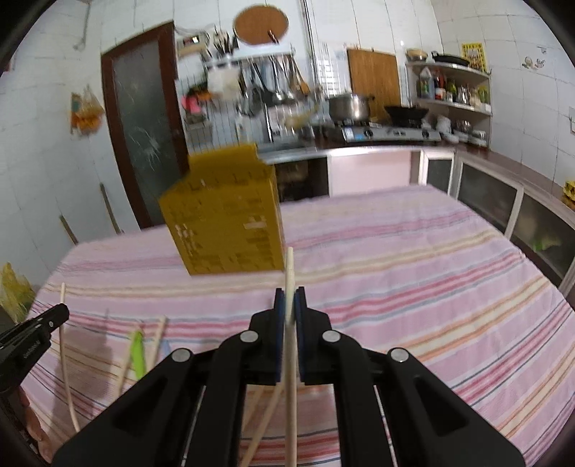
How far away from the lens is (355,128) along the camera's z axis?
3.371 ft

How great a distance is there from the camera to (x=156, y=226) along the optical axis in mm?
1656

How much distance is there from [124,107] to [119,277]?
1593mm

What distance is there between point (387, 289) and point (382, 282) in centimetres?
1.3

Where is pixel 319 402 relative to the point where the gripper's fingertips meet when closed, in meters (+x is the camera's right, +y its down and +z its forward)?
(0.025, 0.106, 0.019)

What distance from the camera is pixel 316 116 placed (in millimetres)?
1374

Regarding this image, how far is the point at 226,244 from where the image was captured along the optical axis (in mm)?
287

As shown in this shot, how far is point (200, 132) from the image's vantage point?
1331 millimetres

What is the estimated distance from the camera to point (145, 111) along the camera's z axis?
1.172 m

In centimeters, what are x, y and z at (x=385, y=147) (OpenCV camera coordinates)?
(49.6, -45.6, 99.6)

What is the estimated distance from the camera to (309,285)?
273mm

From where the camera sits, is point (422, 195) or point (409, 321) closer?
point (409, 321)

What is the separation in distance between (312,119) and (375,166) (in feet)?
1.939

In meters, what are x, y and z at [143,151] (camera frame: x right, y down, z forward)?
(-1.092, -0.641, 1.325)

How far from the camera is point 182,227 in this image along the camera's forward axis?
273 millimetres

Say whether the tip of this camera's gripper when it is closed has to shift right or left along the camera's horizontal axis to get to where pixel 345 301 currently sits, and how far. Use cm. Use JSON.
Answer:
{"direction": "right", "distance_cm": 6.5}

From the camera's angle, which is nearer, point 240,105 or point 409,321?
point 409,321

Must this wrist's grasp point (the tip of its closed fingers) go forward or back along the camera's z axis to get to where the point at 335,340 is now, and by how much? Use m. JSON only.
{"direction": "back", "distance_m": 0.061}

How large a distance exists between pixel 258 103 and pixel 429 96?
51.72 inches

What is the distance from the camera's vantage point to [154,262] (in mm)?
352

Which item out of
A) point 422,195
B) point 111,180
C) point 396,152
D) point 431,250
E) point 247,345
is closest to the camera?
point 247,345

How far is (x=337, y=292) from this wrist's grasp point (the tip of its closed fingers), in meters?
0.142

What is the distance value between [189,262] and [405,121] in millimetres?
1428

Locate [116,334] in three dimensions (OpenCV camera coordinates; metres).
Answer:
(-0.240, 0.138, 0.216)

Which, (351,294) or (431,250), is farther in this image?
(431,250)

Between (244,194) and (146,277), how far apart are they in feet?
0.765

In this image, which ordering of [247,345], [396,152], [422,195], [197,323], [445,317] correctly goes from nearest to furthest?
[247,345], [445,317], [197,323], [422,195], [396,152]
